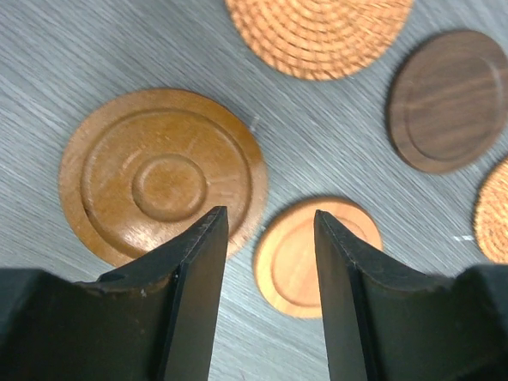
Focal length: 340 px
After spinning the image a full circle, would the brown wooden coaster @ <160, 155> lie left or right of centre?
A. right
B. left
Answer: B. left
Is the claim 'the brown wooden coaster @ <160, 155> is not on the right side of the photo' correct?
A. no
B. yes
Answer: B. yes
